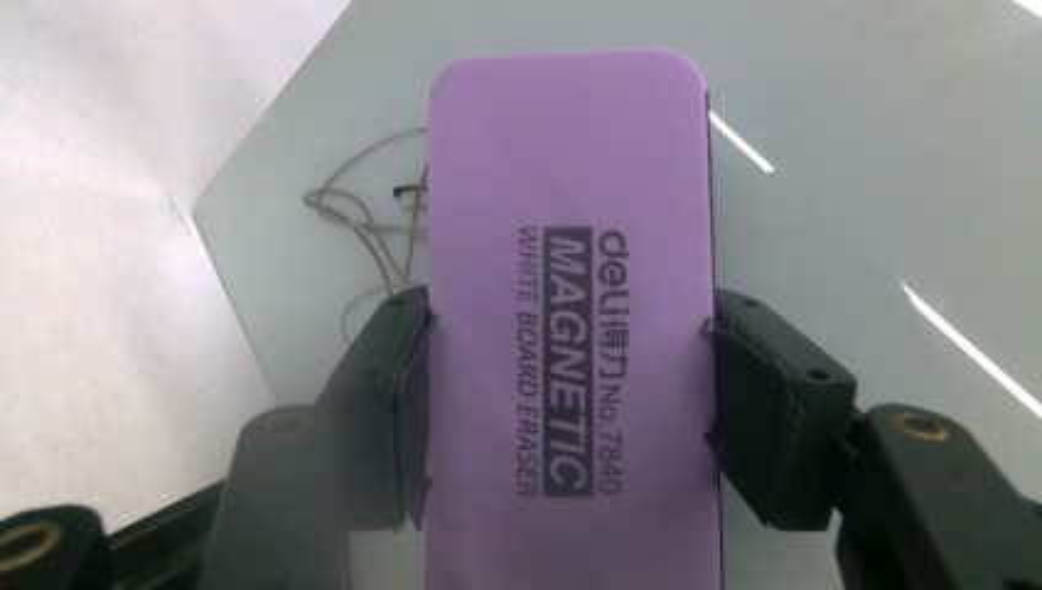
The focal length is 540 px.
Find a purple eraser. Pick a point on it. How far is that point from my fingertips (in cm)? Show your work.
Where the fingertips would meet: pixel (562, 325), depth: about 11.2 cm
Purple eraser: pixel (573, 465), depth: about 7.7 cm
Ahead = object depth - fingertip depth = 7.7 - 11.2 = -3.5 cm
Right of the fingertips: about -0.1 cm
Down from the fingertips: about 1.8 cm
Distance = sqrt(ahead^2 + right^2 + down^2) = sqrt((-3.5)^2 + (-0.1)^2 + 1.8^2) = 3.9 cm
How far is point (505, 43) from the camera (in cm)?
14.3
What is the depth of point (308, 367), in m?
0.163
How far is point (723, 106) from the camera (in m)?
0.118
